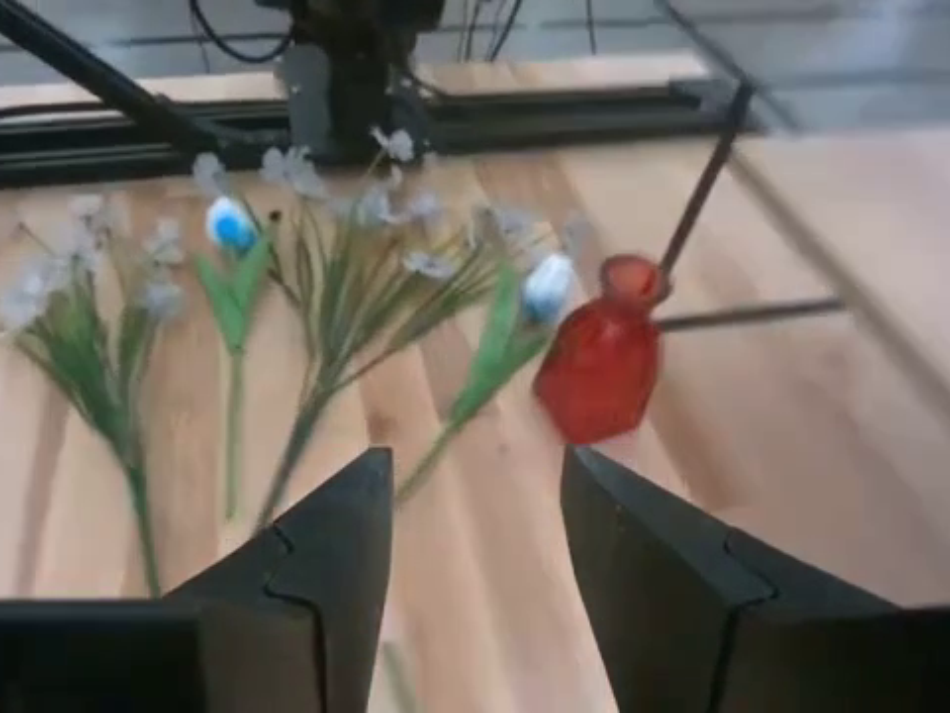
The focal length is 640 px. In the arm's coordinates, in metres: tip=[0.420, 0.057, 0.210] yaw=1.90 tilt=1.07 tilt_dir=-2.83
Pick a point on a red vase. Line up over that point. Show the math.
Red vase: pixel (598, 373)
Spot straight below the gripper: below the picture
Error right in the picture ~ 0.094 m
Error up in the picture ~ 0.167 m
Picture right, in the arm's axes = (cos(yaw), sin(yaw)) = (cos(1.90), sin(1.90)) = (-0.323, 0.946)
Picture up, in the arm's axes = (-sin(yaw), cos(yaw)) = (-0.946, -0.323)
Move = error right * picture right + error up * picture up = 0.094 * (-0.323, 0.946) + 0.167 * (-0.946, -0.323) = (-0.188, 0.035) m
Target = tip + move = (0.420, 0.057) + (-0.188, 0.035) = (0.232, 0.092) m
Length of the move = sqrt((-0.188)**2 + 0.035**2) = 0.191 m
Lined up to begin with (within 0.02 m)? 0.191 >= 0.02, so no
